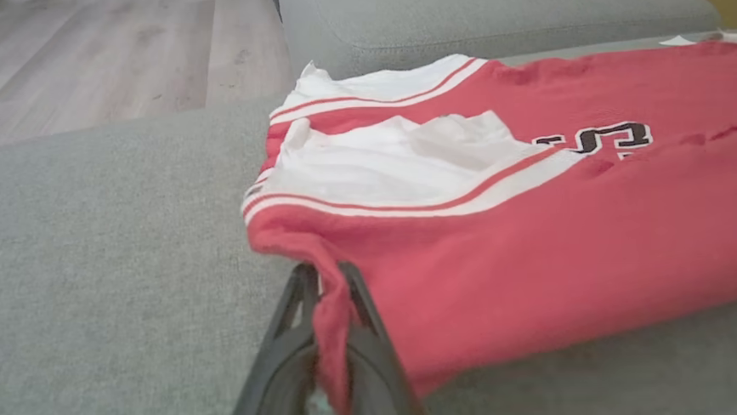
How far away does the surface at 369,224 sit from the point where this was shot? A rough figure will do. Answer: 5 inches
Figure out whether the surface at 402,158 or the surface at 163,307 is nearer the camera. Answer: the surface at 163,307
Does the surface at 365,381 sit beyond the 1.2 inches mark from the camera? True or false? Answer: true
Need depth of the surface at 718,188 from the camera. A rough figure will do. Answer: 7 inches
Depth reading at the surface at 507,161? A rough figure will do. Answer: 8 inches
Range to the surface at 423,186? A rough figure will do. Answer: 7 inches
